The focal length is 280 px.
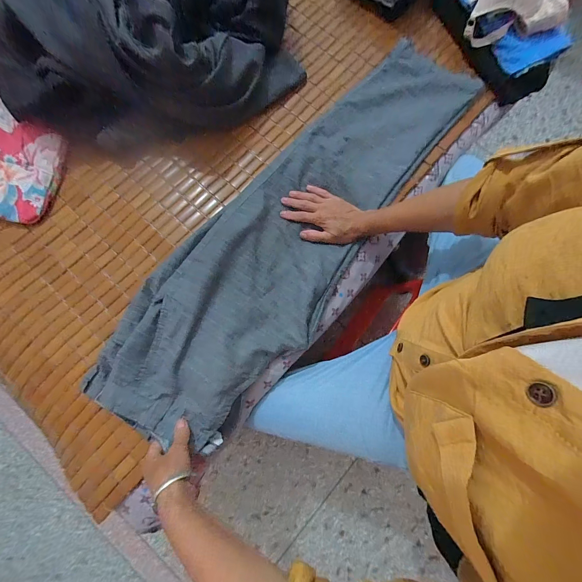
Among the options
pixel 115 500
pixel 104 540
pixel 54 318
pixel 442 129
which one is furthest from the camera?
pixel 104 540

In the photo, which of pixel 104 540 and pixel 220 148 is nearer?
pixel 220 148

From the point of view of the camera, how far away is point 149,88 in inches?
19.02

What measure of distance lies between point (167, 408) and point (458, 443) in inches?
15.82

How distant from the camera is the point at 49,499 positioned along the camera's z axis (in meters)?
0.872

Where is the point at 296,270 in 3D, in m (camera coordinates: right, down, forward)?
(0.010, -0.038, 0.512)

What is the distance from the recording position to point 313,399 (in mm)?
467

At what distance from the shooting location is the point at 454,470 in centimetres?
18.4

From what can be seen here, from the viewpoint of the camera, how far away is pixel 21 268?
1.726ft

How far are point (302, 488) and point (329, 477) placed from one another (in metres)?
0.089

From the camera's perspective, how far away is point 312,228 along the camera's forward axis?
53.0 cm

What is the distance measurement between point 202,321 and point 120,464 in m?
0.268

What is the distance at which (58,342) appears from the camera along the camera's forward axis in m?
0.498

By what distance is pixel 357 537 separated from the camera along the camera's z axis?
840mm

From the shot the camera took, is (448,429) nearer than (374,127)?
Yes

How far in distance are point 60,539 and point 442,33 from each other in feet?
5.494

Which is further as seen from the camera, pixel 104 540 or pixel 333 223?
pixel 104 540

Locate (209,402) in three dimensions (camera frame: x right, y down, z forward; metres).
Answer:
(-0.121, 0.166, 0.422)

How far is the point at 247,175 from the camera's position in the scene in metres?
0.580

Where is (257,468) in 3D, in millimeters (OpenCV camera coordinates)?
(-102, 548, 879)

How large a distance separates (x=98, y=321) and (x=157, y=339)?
140 mm

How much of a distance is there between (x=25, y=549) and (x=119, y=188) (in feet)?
3.679

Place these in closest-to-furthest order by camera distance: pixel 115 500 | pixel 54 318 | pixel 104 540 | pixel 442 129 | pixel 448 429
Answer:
pixel 448 429
pixel 115 500
pixel 54 318
pixel 442 129
pixel 104 540
